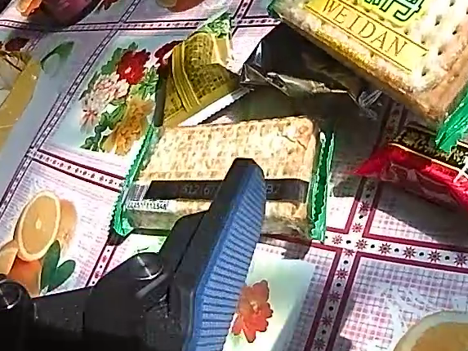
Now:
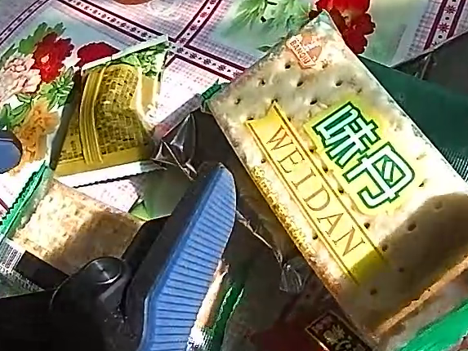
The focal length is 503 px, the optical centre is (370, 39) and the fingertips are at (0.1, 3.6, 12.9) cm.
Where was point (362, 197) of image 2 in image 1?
[397, 17]
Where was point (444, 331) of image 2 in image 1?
out of view
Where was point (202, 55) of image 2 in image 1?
[258, 18]
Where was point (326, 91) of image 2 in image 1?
out of view
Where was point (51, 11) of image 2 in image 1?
[121, 38]
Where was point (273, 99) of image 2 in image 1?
out of view
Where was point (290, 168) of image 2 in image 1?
[342, 19]
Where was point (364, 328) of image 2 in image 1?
[426, 108]
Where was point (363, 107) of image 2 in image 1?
out of view
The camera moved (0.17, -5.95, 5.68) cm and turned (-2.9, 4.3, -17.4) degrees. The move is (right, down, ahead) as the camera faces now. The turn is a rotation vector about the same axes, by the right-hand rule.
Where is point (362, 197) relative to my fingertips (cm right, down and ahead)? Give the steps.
Same point in image 1: (397, 17)
Lens distortion: small
With the camera's turn undone = (397, 17) rotated by (2.9, -4.3, 17.4) degrees = (369, -5)
Parallax in y = -5 - 197 = -202 px
Pixels from centre = -5 - 39 = -44 px
Depth = (focal length * move down - pixels from centre * move ahead) / parallax = (503 * (-5.95) - (-44) * 5.68) / (-202) = (-2992.85 - (-249.92)) / (-202) = -2742.93 / (-202) = 13.6 cm
Right of the camera = (x - centre x) * depth / focal length = (362 - 370) * 13.6 / 503 = -0.2 cm
Down from the camera = (y - centre y) * depth / focal length = (197 - 39) * 13.6 / 503 = 4.3 cm
Offset = (right, down, depth) - fingertips = (-0.2, 4.3, 13.6) - (0.1, 3.6, 12.9) = (-0.3, 0.7, 0.7) cm
Is that point where the fingertips would close? yes
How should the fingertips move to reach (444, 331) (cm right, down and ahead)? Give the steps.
Same point in image 1: out of view, so can't triangulate
Estimated depth ~ 11.6 cm
Right of the camera ~ 2.0 cm
Down from the camera ~ 7.7 cm
Offset = (right, down, depth) - fingertips = (2.0, 7.7, 11.6) - (0.1, 3.6, 12.9) = (1.9, 4.1, -1.3) cm
Is that point where the fingertips would close? no
